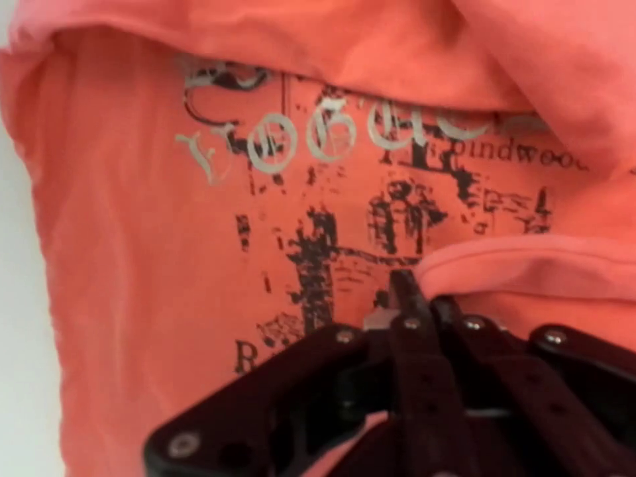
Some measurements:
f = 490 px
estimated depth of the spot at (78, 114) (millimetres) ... 229
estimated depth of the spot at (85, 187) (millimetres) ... 237
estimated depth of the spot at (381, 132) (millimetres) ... 192
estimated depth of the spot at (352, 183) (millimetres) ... 199
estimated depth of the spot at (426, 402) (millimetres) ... 90
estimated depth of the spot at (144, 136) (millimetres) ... 224
